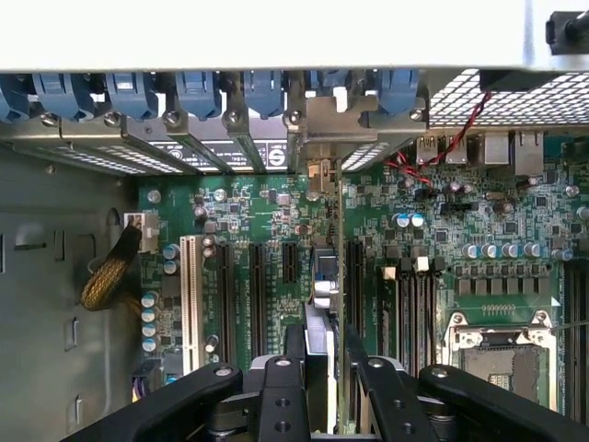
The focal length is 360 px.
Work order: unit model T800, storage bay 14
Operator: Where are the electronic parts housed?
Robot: They are inside an open grey metal computer case.
Operator: What's the range from the camera to pixel [455, 205], in metres? Round it. Tell me briefly.
Robot: Somewhere near 0.22 m.
Operator: How far is the green motherboard near [266, 212] from me, looking through this camera, in metres? Round it. Tell me briefly.
Robot: Maybe 0.23 m.
Operator: Estimate the distance from the camera to pixel [169, 356]. I need it in metres. Round it. Answer in a sentence.
Robot: The camera is 0.23 m from pixel [169, 356].
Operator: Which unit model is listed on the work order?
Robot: The unit model listed is T800.
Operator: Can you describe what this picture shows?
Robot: A black gripper reaches into an open metal computer case, over a circuit board with card slots, cables and a row of blue clips along the back.
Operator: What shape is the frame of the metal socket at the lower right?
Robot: Roughly square
